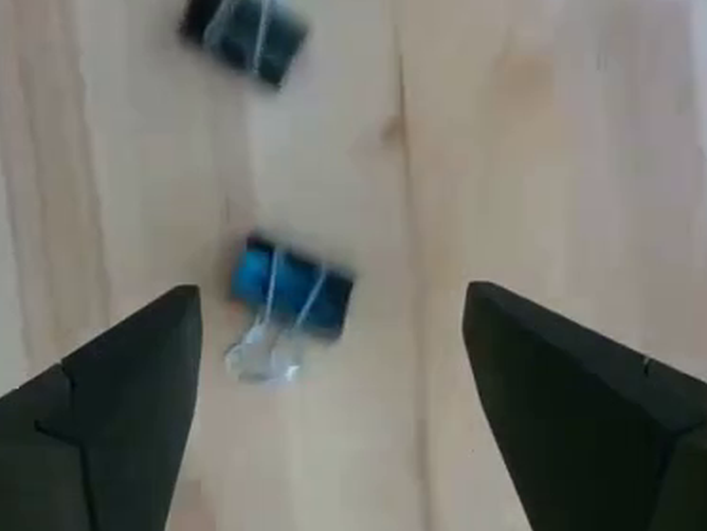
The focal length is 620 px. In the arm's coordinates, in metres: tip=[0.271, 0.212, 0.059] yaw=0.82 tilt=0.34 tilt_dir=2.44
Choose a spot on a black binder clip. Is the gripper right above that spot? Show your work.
Black binder clip: at (294, 289)
Where the gripper would land: (332, 279)
Offset right in the picture ≈ -0.011 m
Offset up in the picture ≈ -0.003 m
Picture right, in the arm's axes = (cos(yaw), sin(yaw)) = (cos(0.82), sin(0.82)) = (0.682, 0.731)
Picture up, in the arm's axes = (-sin(yaw), cos(yaw)) = (-0.731, 0.682)
Move = offset right · picture right + offset up · picture up = -0.011 · (0.682, 0.731) + (-0.003) · (-0.731, 0.682) = (-0.005, -0.010) m
Target = tip + move = (0.271, 0.212) + (-0.005, -0.010) = (0.266, 0.202) m
Distance to move = √((-0.005)² + (-0.010)²) = 0.011 m
Lined up (within 0.02 m)? 0.011 < 0.02, so yes
